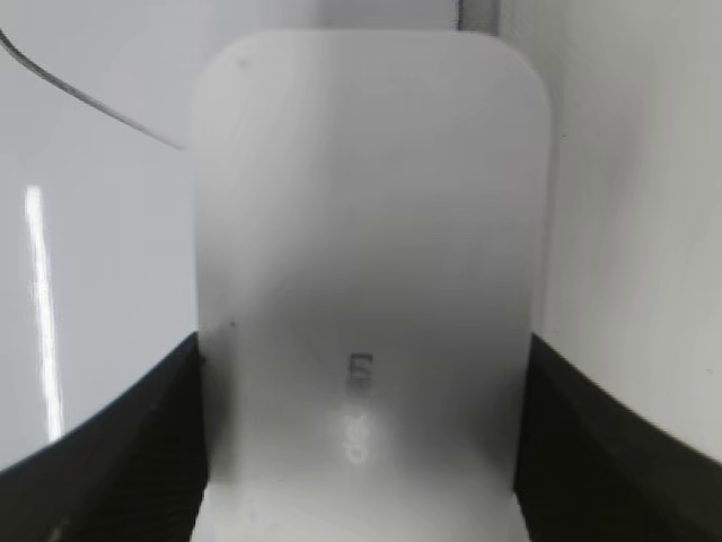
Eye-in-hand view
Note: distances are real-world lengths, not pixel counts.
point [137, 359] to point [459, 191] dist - 0.171 m
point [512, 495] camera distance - 0.109 m
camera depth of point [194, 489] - 0.101 m
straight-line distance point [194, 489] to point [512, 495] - 0.060 m
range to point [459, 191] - 0.095 m
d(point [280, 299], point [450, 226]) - 0.033 m
